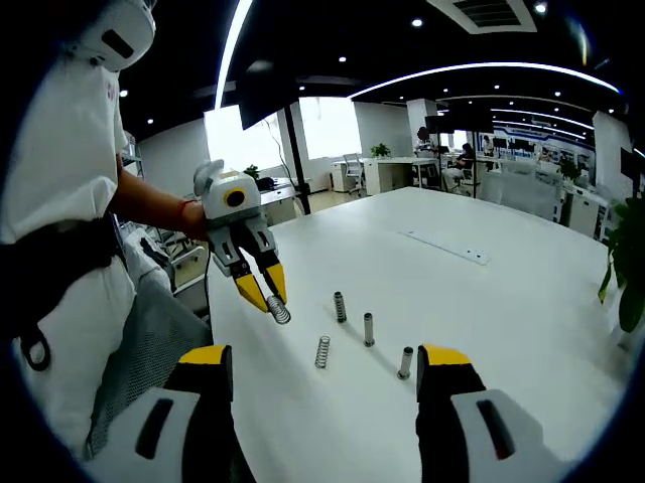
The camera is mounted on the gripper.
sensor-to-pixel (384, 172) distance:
3829 mm
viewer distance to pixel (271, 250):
262 mm
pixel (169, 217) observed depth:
285 mm
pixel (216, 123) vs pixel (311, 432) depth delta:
3306 mm
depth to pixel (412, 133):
5207 mm
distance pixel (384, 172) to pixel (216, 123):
3679 mm
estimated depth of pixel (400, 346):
276 mm
